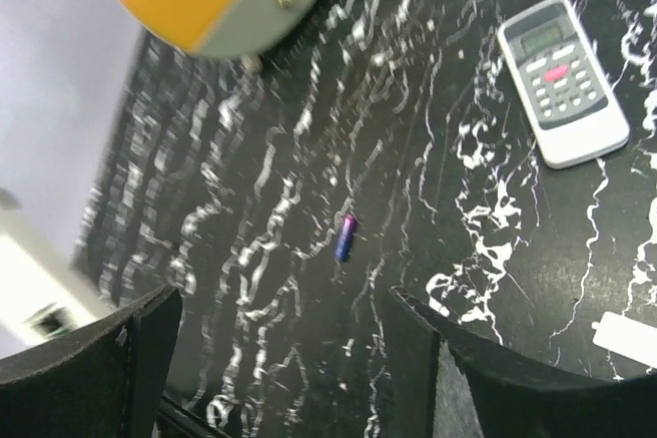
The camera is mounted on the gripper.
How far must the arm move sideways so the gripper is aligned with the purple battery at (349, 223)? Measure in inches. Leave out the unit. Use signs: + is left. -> -2.2
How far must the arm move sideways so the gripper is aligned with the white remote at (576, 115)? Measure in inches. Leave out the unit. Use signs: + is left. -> -8.2
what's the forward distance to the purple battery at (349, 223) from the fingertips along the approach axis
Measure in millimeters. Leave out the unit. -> 198
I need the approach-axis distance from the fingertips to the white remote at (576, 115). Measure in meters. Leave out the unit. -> 0.186
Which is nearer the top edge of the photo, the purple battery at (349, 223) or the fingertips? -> the purple battery at (349, 223)
